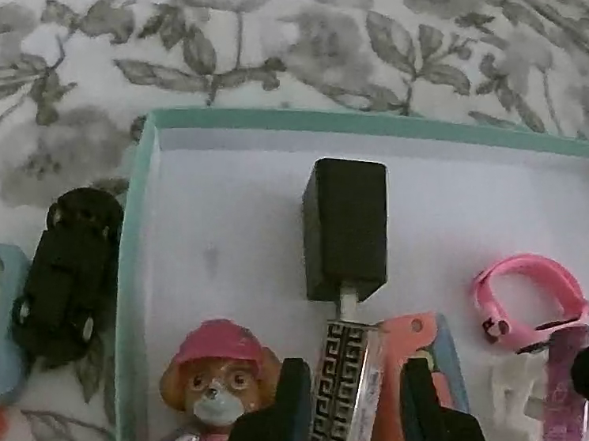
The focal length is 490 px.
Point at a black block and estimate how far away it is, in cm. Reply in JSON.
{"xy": [345, 228], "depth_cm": 18.8}
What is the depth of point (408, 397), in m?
0.10
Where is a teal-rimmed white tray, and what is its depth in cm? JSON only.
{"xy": [385, 130], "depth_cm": 23.8}
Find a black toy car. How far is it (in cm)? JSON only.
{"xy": [69, 276], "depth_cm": 17.0}
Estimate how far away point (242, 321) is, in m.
0.20
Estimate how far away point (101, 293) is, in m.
0.17
